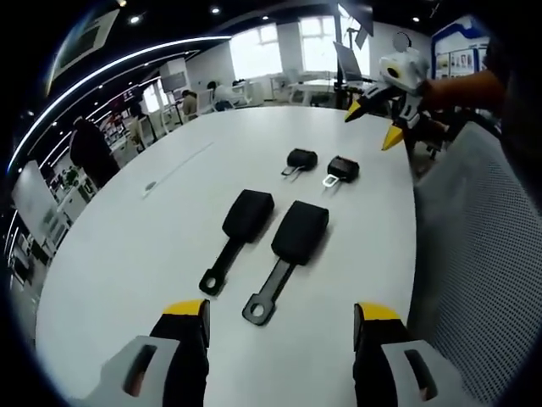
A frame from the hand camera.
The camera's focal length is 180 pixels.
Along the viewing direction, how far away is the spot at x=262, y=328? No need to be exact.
6 inches
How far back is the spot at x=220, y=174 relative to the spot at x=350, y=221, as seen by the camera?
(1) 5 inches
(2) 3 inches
1
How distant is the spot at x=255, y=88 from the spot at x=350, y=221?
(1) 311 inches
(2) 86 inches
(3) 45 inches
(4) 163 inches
4
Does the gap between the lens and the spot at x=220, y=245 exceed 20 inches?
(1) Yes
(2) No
2
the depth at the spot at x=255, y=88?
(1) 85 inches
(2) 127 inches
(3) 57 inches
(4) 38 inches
2
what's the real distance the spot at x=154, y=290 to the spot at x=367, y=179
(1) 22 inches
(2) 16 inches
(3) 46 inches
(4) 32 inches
2
